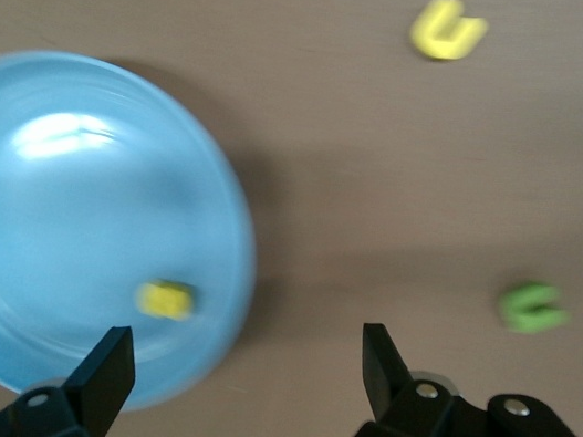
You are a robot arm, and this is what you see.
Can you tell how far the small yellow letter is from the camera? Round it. Measured from the camera, the small yellow letter is 9 inches away.
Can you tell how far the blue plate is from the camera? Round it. Measured from the camera, the blue plate is 10 inches away.
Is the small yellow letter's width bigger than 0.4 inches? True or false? True.
